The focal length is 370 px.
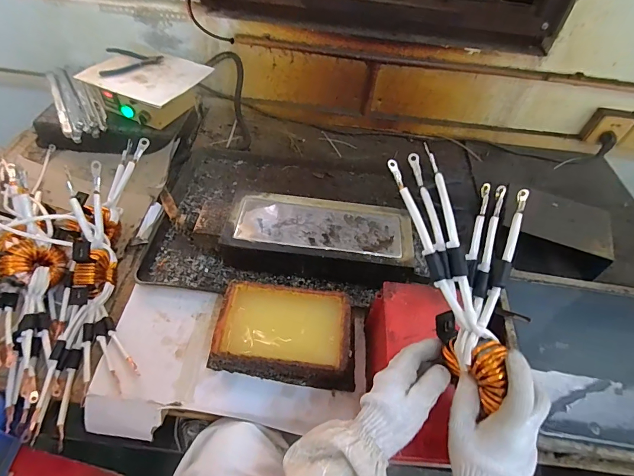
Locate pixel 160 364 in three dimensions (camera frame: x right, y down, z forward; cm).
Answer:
(-24.3, 19.6, 57.4)

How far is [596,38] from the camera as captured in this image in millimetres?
855

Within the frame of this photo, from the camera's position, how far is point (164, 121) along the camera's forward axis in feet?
2.931

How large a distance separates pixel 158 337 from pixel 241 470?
0.261m

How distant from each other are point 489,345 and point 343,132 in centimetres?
76.6

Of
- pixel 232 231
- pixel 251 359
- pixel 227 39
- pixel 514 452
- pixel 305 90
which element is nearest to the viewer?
pixel 514 452

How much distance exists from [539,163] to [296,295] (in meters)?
0.823

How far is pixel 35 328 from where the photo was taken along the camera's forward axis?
1.900 feet

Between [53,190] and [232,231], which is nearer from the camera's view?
[232,231]

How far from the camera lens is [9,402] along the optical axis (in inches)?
21.54

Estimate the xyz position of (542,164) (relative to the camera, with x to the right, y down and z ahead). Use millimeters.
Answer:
(621, -203, 1018)

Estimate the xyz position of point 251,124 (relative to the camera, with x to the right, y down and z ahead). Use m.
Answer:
(-0.183, -0.315, 1.028)

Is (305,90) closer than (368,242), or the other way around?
(368,242)

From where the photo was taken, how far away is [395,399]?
393 millimetres

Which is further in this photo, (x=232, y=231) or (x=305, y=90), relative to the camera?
(x=305, y=90)

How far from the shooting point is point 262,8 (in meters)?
0.895

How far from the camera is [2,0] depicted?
3.076ft

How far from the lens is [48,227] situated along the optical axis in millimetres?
660

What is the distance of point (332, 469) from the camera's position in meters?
0.362

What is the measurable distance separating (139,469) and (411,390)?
1.150m

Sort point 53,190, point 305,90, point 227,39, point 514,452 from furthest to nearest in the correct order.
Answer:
point 305,90 → point 227,39 → point 53,190 → point 514,452

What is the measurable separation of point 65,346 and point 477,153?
102.9cm

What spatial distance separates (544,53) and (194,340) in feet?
3.313
